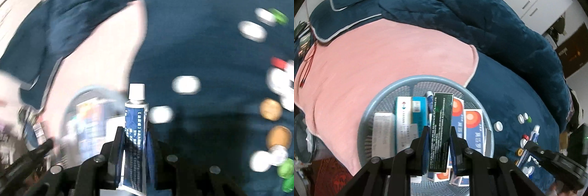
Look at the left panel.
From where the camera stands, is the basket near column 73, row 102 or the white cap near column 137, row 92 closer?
white cap
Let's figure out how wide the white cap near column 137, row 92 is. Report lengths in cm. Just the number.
1.2
